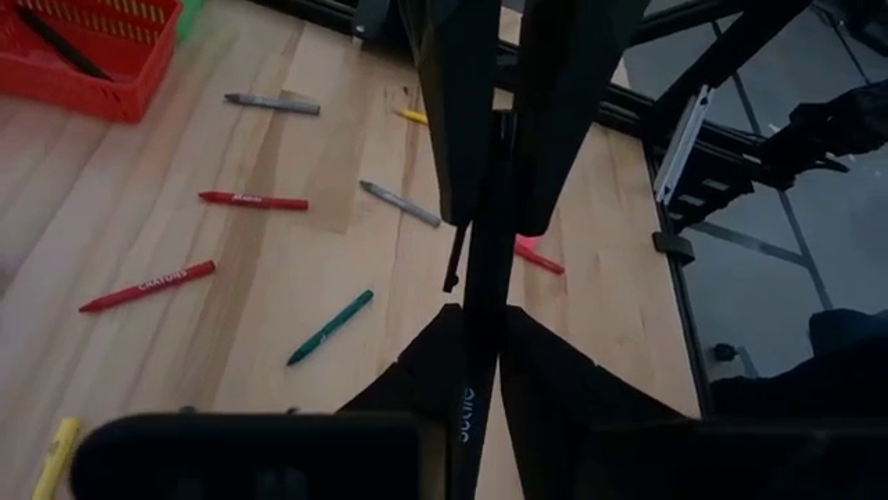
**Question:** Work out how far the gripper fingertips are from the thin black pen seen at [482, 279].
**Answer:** 0.019 m from the fingertips.

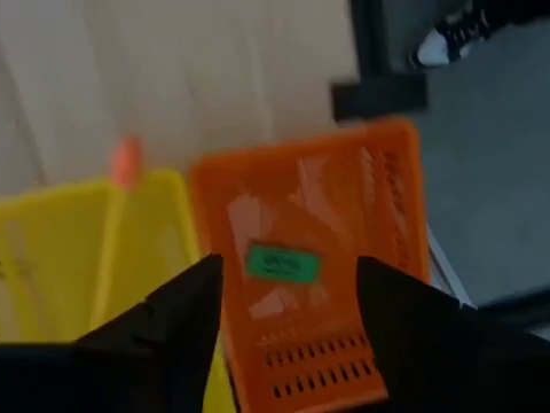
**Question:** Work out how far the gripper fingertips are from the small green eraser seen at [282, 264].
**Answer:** 0.137 m from the fingertips.

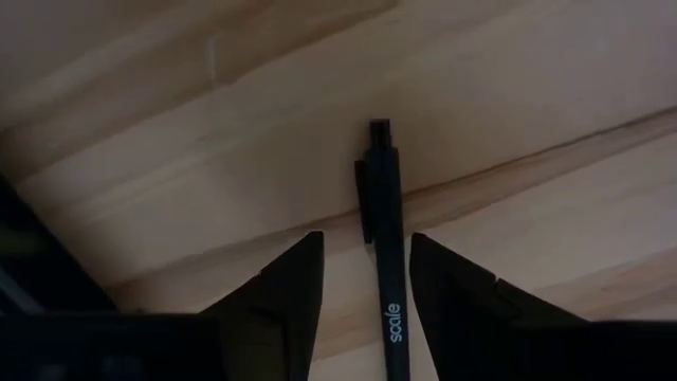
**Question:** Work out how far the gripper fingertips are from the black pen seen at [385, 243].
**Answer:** 0.008 m from the fingertips.

